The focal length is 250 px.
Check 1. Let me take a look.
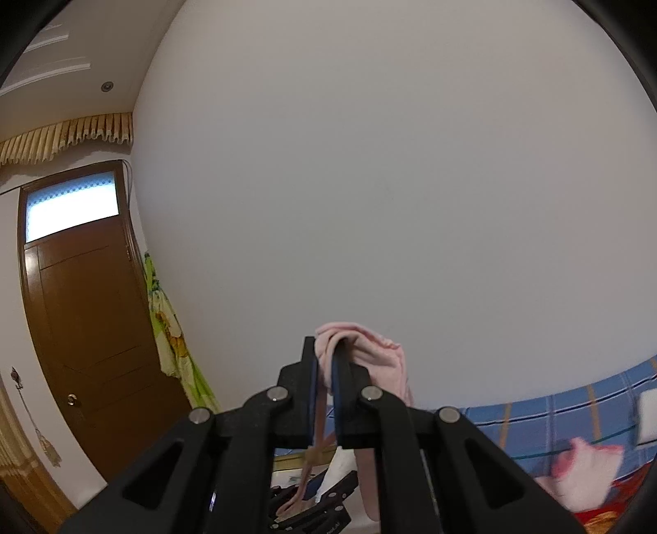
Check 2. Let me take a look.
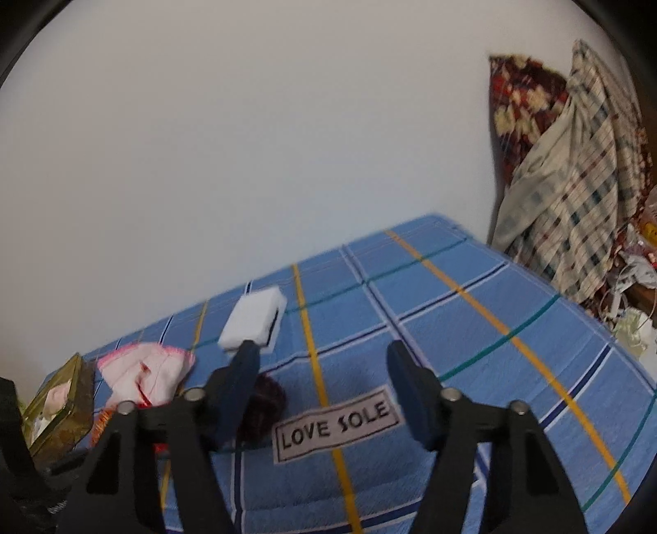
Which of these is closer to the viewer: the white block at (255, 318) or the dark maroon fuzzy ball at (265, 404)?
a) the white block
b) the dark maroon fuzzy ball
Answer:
b
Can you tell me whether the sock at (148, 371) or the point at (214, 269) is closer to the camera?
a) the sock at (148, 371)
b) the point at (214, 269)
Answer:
a
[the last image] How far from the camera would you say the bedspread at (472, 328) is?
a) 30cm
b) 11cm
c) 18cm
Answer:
c
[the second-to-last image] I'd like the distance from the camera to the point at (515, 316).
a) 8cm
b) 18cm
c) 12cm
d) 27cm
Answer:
d
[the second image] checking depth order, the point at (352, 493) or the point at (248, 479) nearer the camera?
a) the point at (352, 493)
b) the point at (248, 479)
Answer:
a
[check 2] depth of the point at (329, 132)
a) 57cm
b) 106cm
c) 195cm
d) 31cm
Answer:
d
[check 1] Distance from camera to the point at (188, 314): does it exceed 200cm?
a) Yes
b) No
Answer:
b
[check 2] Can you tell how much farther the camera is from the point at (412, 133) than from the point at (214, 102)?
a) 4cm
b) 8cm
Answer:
b
